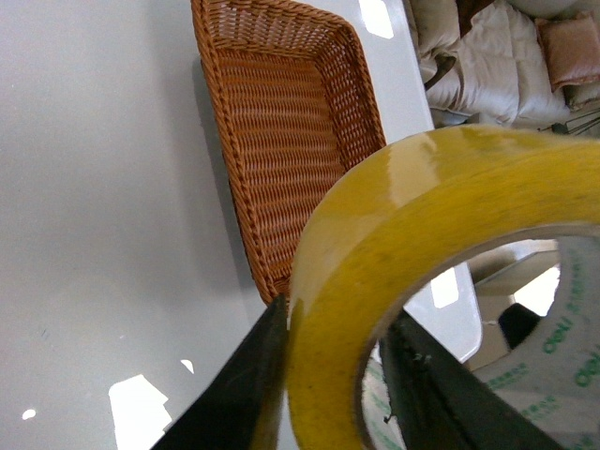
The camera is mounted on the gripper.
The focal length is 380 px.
depth from camera for the spot at pixel (75,68)
Roughly is fine.
Roughly 34 centimetres.
depth check: the basket @ (292,130) beyond the tape @ (394,280)? Yes or no?
Yes
Tell me how much more distant the spot at pixel (20,364) is than the spot at pixel (251,336). Roughly is fine.
Around 19 centimetres deeper.
How far from the camera would you say the spot at pixel (262,59) is? Roughly is fine.
The spot at pixel (262,59) sits about 46 centimetres away.
Which one's nearer, the spot at pixel (168,375) or the spot at pixel (438,403)?
Looks like the spot at pixel (438,403).
Need depth of the spot at pixel (27,30) from the camera. Roughly is fine.
Depth: 32 centimetres.
Roughly how far is the basket @ (292,130) from the tape @ (394,280) in the actual scene? Roughly is fine.
Around 42 centimetres, point to point.
